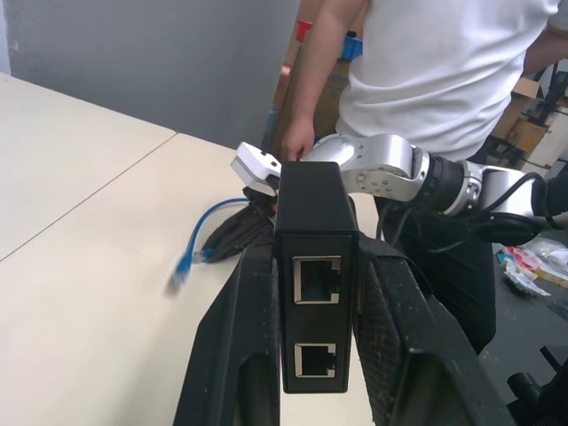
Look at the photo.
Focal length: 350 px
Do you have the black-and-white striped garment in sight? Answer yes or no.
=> no
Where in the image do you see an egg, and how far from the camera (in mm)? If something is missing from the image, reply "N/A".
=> N/A
